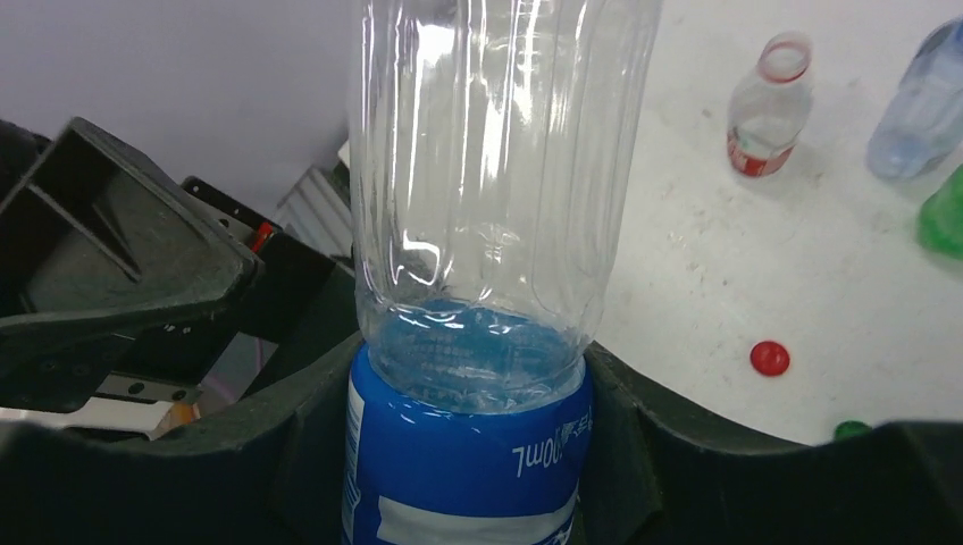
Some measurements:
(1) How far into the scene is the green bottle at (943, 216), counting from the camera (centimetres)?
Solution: 37.3cm, roughly.
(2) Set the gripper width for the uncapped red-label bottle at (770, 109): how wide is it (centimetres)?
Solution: Close to 6.0cm.
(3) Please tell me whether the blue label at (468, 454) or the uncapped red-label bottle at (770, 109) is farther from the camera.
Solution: The uncapped red-label bottle, it's more distant.
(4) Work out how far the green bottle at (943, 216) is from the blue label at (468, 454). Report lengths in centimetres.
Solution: Roughly 47.7cm in a straight line.
